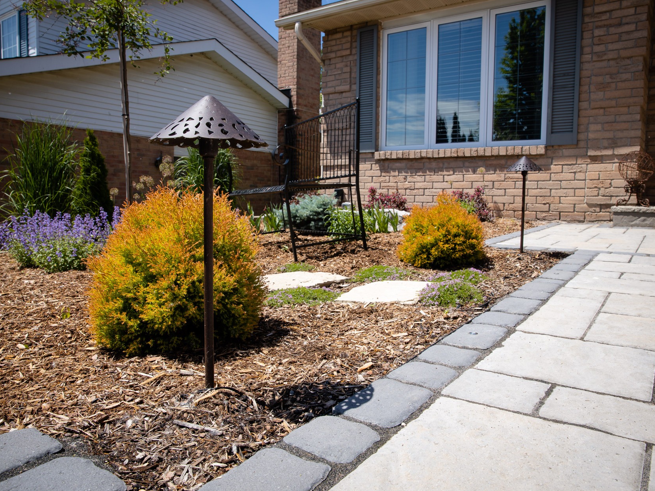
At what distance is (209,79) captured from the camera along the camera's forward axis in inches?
402

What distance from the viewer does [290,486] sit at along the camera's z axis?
1.08 m

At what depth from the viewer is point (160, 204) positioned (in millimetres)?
2128

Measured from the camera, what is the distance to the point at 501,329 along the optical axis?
2267mm

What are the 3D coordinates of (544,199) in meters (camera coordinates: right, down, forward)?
(3.38, -0.72, 6.89)

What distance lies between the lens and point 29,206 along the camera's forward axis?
16.2ft

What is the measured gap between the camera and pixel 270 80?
1527 cm

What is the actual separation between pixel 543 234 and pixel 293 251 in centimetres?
318

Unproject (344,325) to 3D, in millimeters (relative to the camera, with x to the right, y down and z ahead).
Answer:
(92, 440, 2431)

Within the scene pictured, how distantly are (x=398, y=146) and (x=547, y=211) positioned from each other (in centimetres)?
279

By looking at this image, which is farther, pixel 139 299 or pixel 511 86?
pixel 511 86

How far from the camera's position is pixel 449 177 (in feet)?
24.8

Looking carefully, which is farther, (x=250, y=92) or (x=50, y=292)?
(x=250, y=92)

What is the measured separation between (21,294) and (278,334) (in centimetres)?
199

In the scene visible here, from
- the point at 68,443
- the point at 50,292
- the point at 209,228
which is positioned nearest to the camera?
the point at 68,443

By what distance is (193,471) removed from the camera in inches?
46.7

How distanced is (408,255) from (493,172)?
3.99m

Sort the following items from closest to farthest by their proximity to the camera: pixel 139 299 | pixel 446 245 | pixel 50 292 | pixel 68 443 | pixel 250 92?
pixel 68 443
pixel 139 299
pixel 50 292
pixel 446 245
pixel 250 92

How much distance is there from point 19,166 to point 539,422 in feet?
18.7

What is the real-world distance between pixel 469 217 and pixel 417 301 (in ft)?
4.53

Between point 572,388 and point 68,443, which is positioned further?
point 572,388

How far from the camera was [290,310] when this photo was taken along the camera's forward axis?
2.74 m

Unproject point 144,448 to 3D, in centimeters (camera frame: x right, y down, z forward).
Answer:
(-53, 59, 128)
